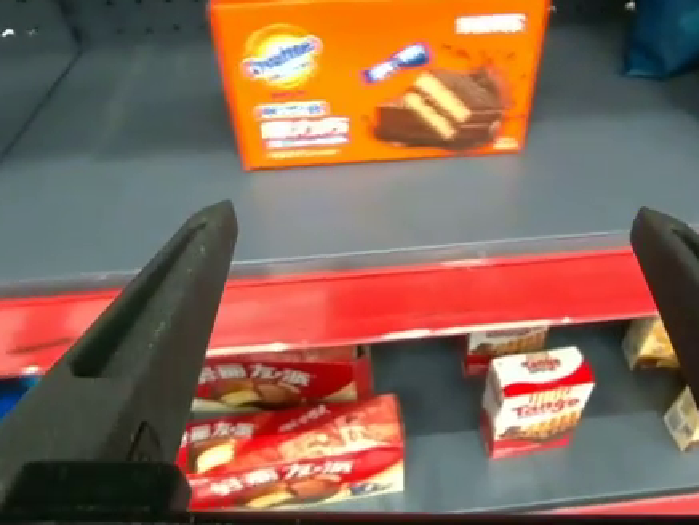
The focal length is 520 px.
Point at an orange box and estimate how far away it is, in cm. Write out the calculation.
Pixel: (379, 63)
Endpoints: (223, 75), (538, 63)
Apparent span = √((538 - 223)² + (75 - 63)²) = 315 px
Real span ≈ 17.7 cm
Distance from the camera = focal length · real span / apparent span = 520 · 17.7 / 315 = 29.2 cm
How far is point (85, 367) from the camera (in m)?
0.077
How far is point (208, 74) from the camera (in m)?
0.436
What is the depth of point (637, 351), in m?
0.674
